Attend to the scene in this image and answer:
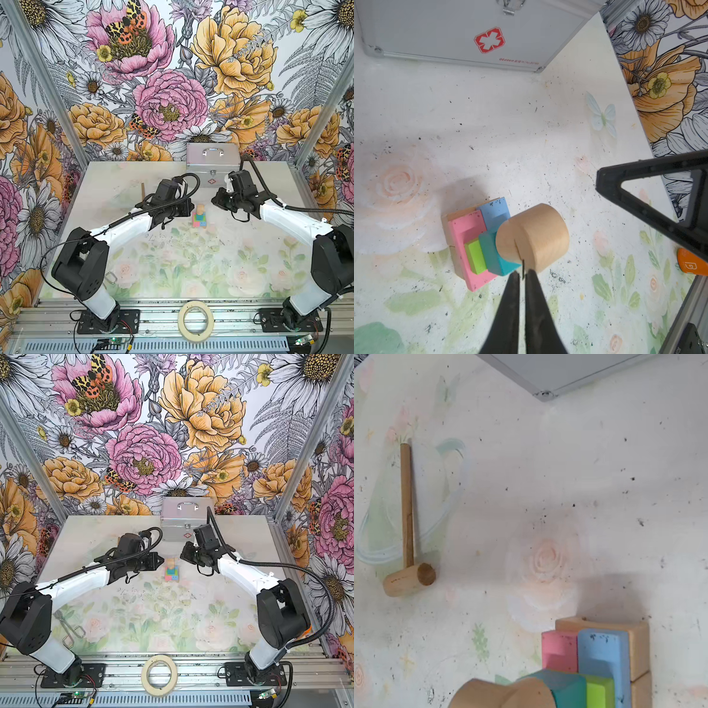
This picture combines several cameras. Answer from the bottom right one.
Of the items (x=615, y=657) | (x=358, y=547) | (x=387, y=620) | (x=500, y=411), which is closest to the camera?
(x=615, y=657)

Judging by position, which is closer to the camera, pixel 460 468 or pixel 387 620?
pixel 460 468

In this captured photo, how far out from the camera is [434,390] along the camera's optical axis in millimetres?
407

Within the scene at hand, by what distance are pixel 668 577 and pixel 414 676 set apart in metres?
0.321

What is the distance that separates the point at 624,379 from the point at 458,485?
0.655 feet

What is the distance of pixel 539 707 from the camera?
147mm

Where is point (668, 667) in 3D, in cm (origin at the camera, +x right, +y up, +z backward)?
(9.1, -8.5, -20.4)

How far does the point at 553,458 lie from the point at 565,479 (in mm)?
23

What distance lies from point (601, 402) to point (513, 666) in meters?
0.225

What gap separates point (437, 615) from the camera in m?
0.366

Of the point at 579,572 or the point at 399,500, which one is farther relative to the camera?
the point at 399,500

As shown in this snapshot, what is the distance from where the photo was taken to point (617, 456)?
0.242m

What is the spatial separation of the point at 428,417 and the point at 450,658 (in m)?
0.271

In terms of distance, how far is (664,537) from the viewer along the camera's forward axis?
21.4 centimetres

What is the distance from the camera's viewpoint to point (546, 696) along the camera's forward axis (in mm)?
153

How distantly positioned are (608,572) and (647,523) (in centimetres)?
4.4

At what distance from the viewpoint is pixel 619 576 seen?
23.2 centimetres

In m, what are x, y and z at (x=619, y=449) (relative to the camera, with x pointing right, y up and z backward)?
(0.067, 0.056, -0.241)

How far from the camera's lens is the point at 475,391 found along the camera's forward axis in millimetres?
355

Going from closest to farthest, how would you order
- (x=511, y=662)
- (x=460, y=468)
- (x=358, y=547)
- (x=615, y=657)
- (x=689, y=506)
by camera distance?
(x=615, y=657), (x=689, y=506), (x=511, y=662), (x=460, y=468), (x=358, y=547)

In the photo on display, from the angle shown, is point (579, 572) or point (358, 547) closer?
point (579, 572)

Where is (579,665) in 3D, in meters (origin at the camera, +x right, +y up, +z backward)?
(0.030, -0.081, -0.198)

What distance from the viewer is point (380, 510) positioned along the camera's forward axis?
1.543ft
